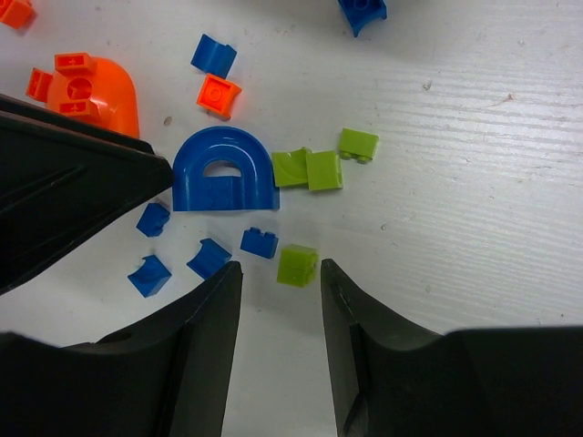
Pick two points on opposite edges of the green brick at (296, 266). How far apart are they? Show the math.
Real size ~ 1.8 cm
Opposite edges: (293, 286), (301, 246)
Size in the image = sqrt((301 - 293)**2 + (286 - 246)**2) = 41 px
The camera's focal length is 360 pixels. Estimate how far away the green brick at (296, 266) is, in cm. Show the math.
Distance = focal length * real size / size in the image = 360 * 1.8 / 41 = 15.8 cm
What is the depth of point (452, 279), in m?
0.156
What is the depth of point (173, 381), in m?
0.066
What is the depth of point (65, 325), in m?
0.219
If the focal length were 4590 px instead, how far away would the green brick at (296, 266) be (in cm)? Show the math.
Distance = focal length * real size / size in the image = 4590 * 1.8 / 41 = 201.5 cm
